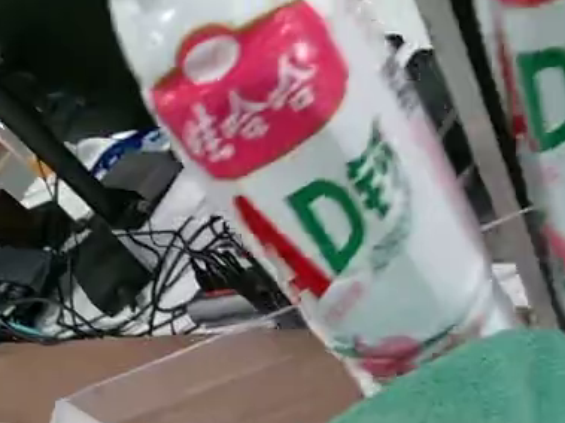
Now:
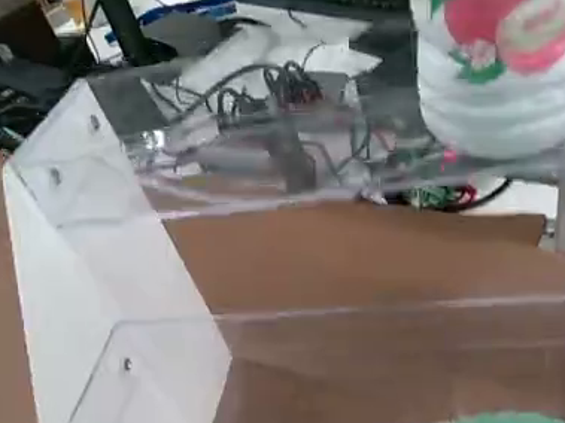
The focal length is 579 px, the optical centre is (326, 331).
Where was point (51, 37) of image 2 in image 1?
[25, 217]
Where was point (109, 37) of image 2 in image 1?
[76, 198]
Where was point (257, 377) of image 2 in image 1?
out of view
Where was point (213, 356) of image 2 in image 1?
out of view
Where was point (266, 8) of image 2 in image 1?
hidden
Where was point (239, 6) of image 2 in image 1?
hidden
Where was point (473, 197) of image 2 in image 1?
hidden
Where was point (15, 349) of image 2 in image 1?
out of view
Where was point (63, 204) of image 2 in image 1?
out of view
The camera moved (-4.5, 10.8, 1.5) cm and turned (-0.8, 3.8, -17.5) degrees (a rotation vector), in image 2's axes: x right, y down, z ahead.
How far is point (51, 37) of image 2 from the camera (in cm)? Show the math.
In image 1: (25, 217)
Lens distortion: small
With the camera's turn undone = (25, 217) rotated by (0.8, -3.8, 17.5) degrees = (26, 110)
Disparity in y = 110 - 37 = 73 px
Pixels from centre = 110 - 331 = -221 px
Depth = (focal length * move down - pixels from centre * move ahead) / disparity = (579 * 10.8 - (-221) * 1.5) / 73 = (6253.2 - (-331.5)) / 73 = 6584.7 / 73 = 90.2 cm
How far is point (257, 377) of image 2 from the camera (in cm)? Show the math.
In image 1: out of view, so can't triangulate
Depth ~ 42.1 cm
